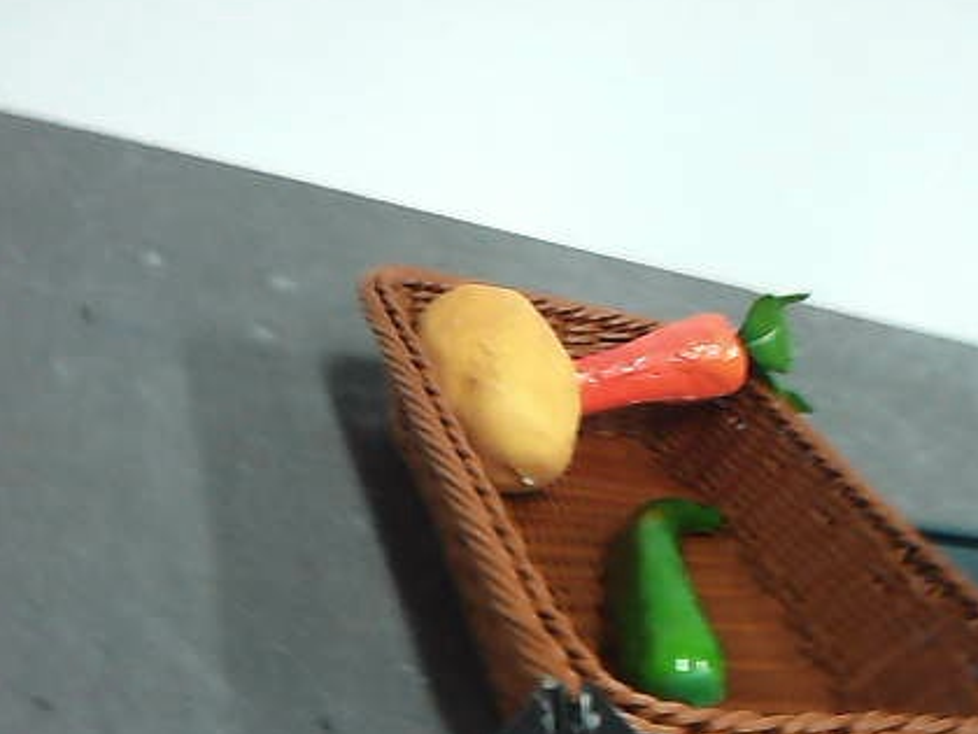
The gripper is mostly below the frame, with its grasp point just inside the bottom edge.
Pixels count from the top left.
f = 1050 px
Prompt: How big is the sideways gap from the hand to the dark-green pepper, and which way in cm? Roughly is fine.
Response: Right 3cm

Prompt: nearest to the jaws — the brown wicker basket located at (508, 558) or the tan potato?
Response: The brown wicker basket

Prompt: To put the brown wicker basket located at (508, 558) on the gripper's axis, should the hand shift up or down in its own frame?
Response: Down

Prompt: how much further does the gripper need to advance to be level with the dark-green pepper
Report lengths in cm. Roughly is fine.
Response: ~19cm

